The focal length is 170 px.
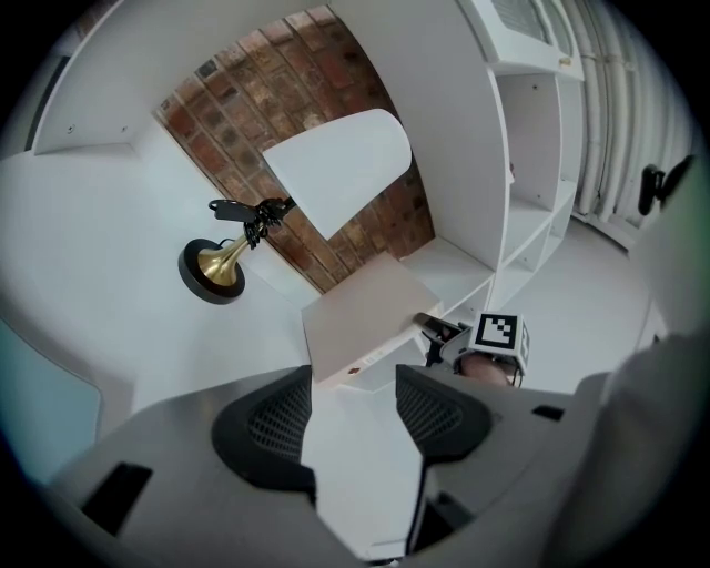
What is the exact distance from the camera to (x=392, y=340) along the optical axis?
329mm

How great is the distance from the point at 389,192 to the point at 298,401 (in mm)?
526

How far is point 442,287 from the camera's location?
1.313ft

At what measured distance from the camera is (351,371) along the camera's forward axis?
0.350 metres

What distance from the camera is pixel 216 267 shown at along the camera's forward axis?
0.231 metres

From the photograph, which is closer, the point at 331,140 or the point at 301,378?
the point at 301,378

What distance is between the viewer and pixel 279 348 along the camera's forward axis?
0.321m

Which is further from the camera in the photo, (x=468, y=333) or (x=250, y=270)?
(x=250, y=270)

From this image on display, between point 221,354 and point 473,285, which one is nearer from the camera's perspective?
point 221,354

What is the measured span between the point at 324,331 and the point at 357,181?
1.141 feet

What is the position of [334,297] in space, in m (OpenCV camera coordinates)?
(-0.059, 0.042, 0.476)

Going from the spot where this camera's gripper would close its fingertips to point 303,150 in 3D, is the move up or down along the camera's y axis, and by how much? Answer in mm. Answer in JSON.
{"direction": "up", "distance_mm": 203}

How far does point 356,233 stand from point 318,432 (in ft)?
1.685

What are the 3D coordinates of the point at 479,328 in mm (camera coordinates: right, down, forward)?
(171, 63, 195)

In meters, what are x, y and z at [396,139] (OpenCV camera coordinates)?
(0.054, -0.188, 0.175)

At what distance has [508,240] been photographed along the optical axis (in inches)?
13.82

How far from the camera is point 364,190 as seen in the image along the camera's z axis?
0.664ft

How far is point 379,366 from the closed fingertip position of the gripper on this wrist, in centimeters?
58.1

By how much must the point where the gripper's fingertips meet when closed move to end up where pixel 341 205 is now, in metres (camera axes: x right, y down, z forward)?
(-0.025, -0.151, 0.089)

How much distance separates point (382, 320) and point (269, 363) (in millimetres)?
245

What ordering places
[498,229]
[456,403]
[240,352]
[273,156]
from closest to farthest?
[456,403] → [273,156] → [240,352] → [498,229]

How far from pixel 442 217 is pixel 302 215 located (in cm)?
39.4

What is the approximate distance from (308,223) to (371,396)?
62.8 cm

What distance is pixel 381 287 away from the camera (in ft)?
1.369

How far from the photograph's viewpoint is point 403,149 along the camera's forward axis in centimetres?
18.6

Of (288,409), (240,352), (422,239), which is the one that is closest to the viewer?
(288,409)

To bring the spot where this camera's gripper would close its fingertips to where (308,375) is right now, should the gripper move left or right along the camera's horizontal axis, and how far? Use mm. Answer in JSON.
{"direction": "left", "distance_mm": 36}
